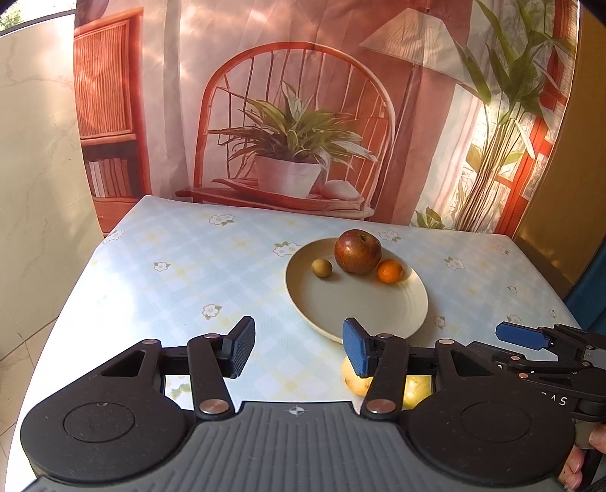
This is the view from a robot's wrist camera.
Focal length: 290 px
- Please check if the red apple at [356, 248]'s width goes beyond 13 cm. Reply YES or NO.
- NO
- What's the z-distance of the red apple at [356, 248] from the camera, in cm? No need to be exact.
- 38 cm
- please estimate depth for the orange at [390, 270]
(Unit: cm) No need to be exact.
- 39 cm
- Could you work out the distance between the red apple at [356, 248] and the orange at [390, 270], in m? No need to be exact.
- 0.06 m
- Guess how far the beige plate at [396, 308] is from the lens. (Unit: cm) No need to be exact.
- 37 cm
